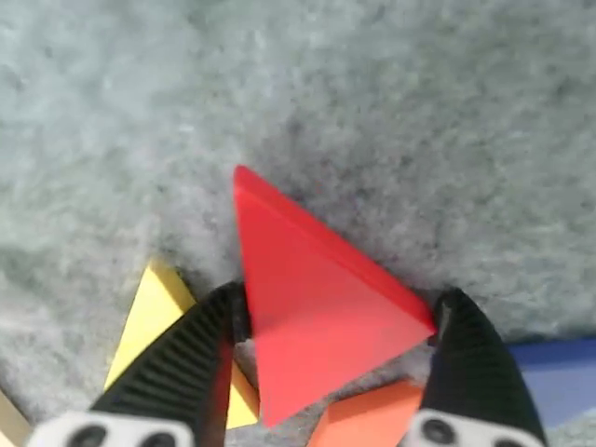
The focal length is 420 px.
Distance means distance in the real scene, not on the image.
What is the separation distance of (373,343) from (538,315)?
0.05m

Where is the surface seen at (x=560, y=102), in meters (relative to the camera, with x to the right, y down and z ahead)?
(0.052, -0.025, 0.086)

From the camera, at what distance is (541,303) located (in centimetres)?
11.5

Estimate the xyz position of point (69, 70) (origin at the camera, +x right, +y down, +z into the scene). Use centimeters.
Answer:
(-5.0, -3.2, 8.8)

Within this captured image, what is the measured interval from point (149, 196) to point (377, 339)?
0.07 meters

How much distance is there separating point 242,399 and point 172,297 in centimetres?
4.2

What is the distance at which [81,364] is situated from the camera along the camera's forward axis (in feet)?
0.46

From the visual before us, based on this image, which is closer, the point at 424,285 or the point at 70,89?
the point at 70,89

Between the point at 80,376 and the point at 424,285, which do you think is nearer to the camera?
the point at 424,285

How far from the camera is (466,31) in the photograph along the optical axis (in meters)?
0.08

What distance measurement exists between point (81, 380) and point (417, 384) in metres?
0.11

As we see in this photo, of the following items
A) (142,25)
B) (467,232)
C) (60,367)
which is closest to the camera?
(142,25)

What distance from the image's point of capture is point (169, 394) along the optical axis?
82 millimetres

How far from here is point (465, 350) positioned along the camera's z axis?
0.09 meters

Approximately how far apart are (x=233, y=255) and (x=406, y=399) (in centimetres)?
7.0

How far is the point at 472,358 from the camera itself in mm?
91

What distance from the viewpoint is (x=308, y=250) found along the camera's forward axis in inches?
3.73

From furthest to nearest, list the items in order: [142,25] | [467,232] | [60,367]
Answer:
[60,367]
[467,232]
[142,25]

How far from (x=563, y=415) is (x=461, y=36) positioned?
0.12 m

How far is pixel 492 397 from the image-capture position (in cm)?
8.2

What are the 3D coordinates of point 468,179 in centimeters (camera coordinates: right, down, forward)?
(3.7, -1.0, 9.6)

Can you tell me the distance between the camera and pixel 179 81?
0.09 metres
